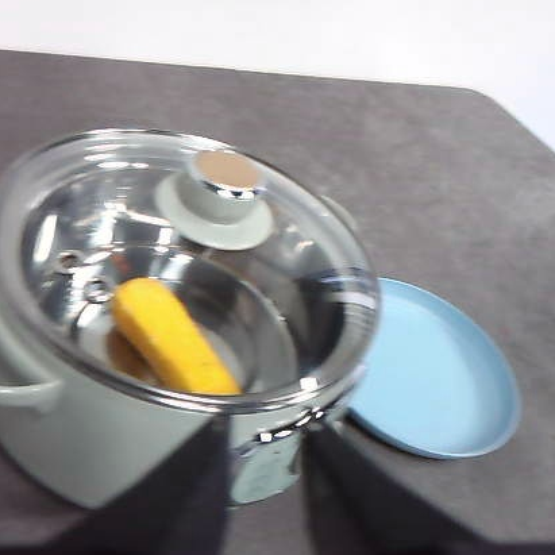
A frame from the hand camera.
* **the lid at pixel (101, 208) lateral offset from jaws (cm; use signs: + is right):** -10.9
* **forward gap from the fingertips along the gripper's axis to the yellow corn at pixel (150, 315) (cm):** 25.4
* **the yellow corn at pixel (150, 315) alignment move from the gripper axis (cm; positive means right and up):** -7.5, -7.4
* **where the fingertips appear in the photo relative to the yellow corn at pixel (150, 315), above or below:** below
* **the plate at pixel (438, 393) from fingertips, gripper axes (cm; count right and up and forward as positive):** 15.2, -19.4, 36.7
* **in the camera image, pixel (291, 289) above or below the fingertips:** above
